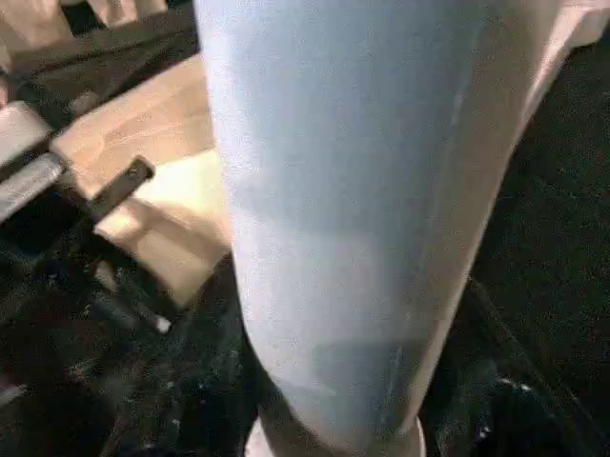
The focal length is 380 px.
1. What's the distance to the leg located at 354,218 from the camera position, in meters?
About 0.048 meters
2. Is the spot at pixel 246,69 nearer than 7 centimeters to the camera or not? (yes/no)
Yes
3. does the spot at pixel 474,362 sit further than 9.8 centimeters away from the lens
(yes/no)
No
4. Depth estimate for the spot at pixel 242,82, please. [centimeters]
About 4.4 centimeters
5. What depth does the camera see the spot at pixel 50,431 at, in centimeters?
About 17.8 centimeters
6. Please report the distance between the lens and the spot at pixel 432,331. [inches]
About 2.5 inches
